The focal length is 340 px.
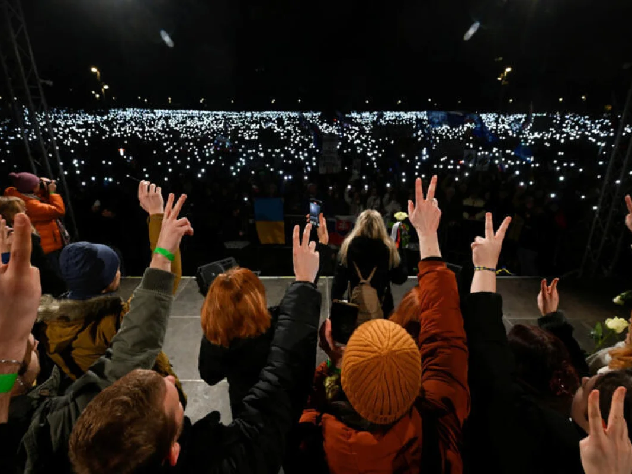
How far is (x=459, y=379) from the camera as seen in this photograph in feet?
4.63

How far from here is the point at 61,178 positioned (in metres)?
6.34

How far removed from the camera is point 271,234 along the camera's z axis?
8962 mm

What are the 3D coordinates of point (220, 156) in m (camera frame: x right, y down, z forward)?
(-5.43, -4.58, 19.14)

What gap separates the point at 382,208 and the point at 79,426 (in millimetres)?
8218

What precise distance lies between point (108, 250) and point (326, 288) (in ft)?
14.5

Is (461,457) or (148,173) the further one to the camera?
(148,173)

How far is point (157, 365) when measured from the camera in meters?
1.92

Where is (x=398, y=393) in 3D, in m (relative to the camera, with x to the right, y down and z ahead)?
(0.28, 0.52, 1.13)

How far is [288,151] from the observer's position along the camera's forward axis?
2022 centimetres

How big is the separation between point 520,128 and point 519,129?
0.11 meters

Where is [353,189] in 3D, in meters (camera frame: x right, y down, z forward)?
(1.09, -1.37, 9.63)

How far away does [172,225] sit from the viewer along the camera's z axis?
1.63 meters

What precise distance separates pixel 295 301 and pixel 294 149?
20847mm

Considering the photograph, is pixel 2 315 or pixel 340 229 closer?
pixel 2 315

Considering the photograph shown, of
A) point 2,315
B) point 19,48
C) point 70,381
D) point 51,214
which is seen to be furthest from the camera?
point 19,48

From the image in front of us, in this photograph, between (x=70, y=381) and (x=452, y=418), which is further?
(x=70, y=381)

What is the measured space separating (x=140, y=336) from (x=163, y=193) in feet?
33.4

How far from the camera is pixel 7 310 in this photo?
34.7 inches

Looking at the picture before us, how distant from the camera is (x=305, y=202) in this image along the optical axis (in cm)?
969

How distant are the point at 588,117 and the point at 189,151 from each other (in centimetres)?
4713

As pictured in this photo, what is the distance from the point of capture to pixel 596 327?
3.51 metres

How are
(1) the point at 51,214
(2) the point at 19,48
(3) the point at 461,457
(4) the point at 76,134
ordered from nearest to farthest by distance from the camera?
(3) the point at 461,457, (1) the point at 51,214, (2) the point at 19,48, (4) the point at 76,134
